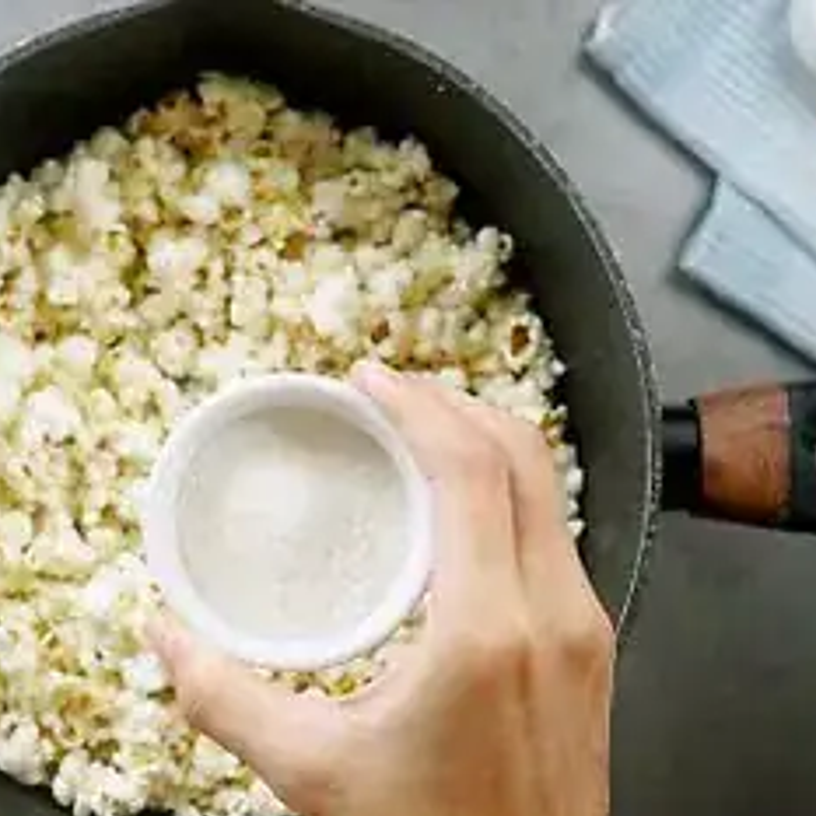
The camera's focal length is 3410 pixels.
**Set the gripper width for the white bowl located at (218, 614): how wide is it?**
8.0 cm.

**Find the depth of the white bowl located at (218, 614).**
92.0 cm.

